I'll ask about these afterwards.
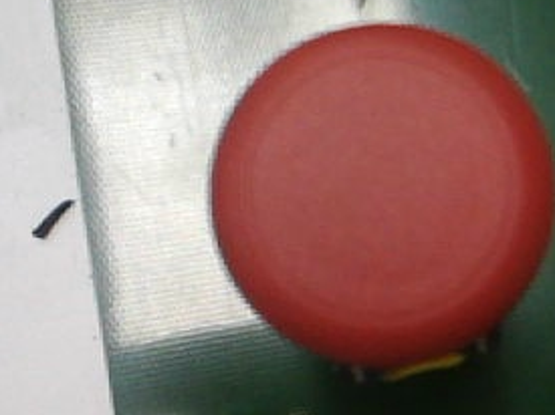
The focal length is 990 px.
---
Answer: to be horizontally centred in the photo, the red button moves left.
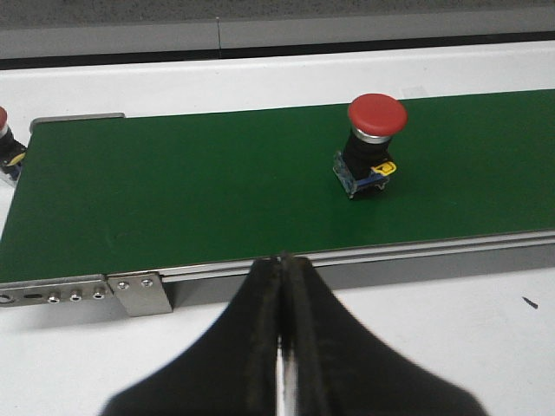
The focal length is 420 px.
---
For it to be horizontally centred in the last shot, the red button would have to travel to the left.
